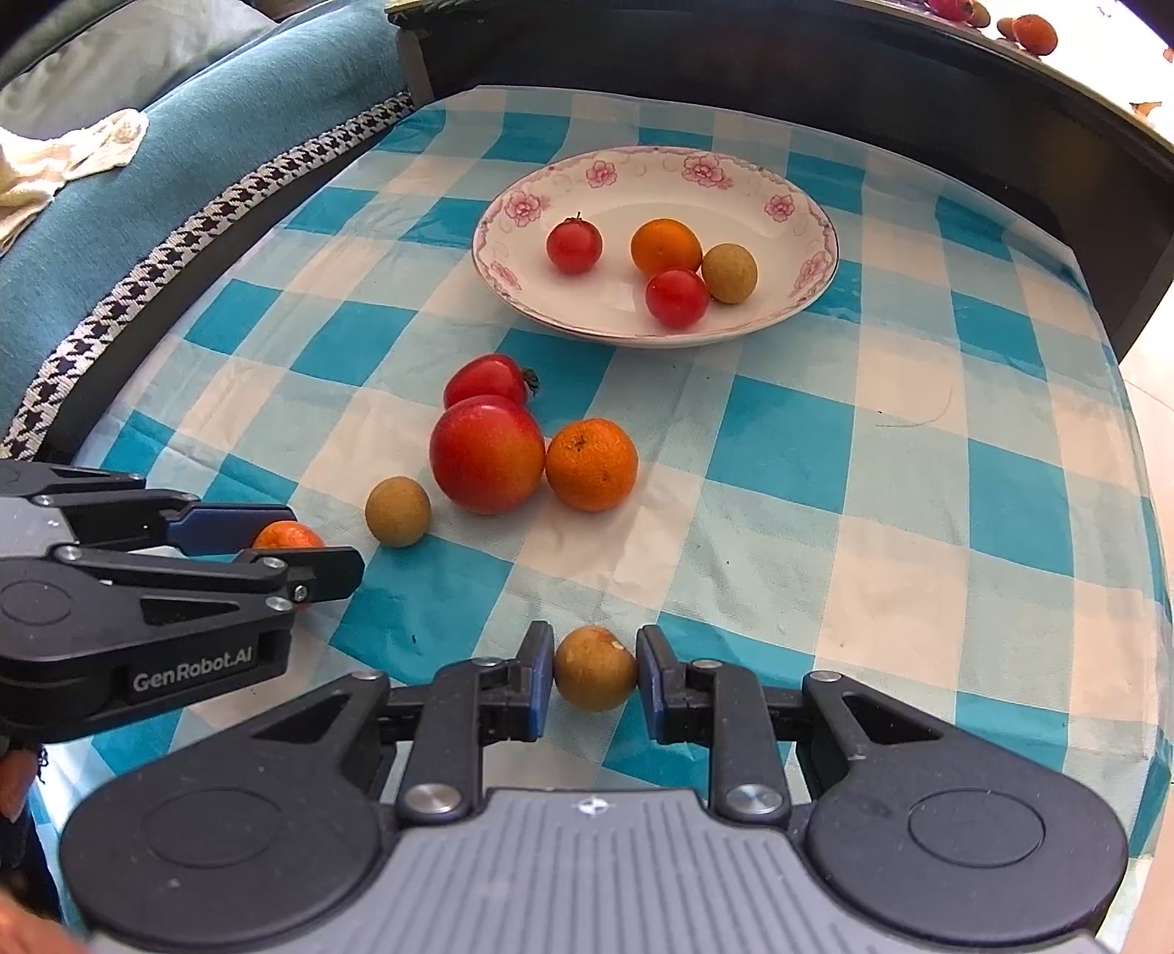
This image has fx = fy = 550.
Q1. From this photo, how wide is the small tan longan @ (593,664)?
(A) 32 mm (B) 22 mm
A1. B

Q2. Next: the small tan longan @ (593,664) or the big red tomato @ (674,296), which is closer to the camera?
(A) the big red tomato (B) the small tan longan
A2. B

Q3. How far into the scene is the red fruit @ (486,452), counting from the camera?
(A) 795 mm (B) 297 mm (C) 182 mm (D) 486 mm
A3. C

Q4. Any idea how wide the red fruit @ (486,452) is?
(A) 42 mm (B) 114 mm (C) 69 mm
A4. A

